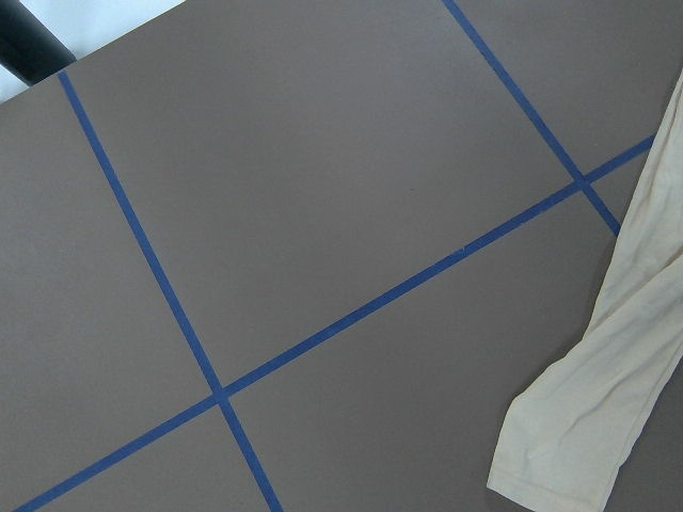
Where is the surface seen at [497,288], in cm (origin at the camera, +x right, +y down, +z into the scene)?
(14.6, 2.8, 46.4)

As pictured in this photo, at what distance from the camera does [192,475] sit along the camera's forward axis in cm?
45.1

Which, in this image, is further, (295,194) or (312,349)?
(295,194)

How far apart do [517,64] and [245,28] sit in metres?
0.290

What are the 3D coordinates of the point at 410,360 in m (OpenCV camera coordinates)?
(0.063, 0.093, 0.457)

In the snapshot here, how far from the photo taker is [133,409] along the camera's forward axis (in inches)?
18.37

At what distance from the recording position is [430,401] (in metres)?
0.449

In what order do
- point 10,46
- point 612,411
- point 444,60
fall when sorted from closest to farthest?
point 612,411 → point 444,60 → point 10,46

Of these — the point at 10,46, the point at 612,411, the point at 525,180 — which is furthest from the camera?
the point at 10,46

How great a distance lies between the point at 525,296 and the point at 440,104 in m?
0.210

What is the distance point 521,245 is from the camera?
0.470m

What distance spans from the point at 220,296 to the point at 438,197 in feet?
0.763

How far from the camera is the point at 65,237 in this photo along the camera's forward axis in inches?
19.92

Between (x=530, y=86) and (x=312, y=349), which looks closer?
(x=312, y=349)

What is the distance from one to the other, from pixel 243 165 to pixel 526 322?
315mm

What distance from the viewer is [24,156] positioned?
1.731 ft

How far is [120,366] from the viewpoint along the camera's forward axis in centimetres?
47.6

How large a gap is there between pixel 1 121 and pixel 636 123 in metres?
0.662

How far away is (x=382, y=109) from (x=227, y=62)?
0.175 metres

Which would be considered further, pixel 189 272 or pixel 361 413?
pixel 189 272

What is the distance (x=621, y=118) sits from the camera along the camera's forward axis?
0.488 metres

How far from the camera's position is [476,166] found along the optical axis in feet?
1.605

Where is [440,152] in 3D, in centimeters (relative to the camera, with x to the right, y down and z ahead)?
(9.8, -10.7, 49.5)
